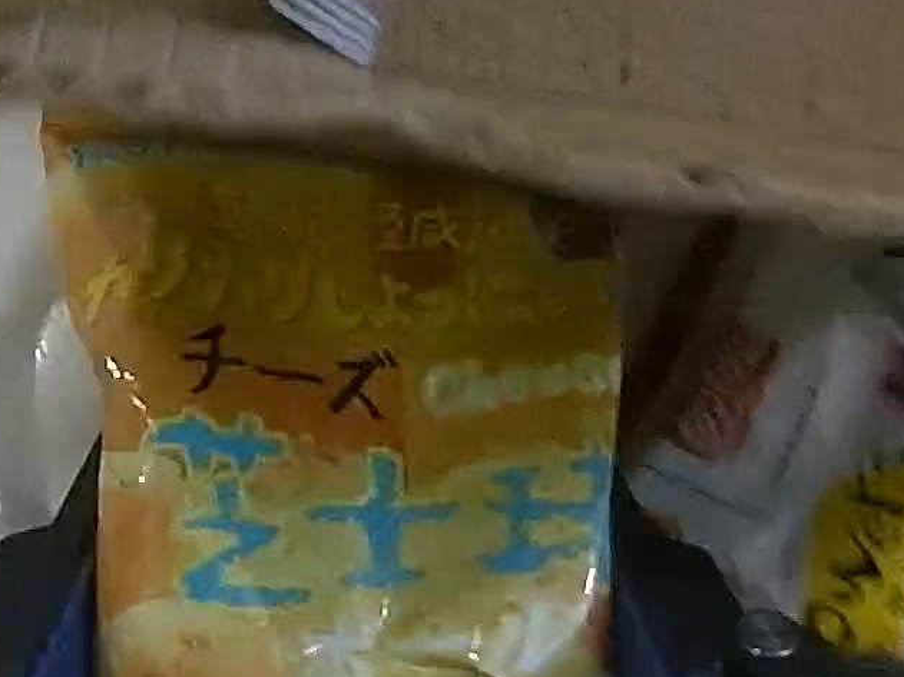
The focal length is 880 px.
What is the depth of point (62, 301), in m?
0.13
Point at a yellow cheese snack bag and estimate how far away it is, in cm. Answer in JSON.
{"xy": [364, 377], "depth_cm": 8.4}
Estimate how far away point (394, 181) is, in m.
0.09
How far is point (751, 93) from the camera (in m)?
0.15
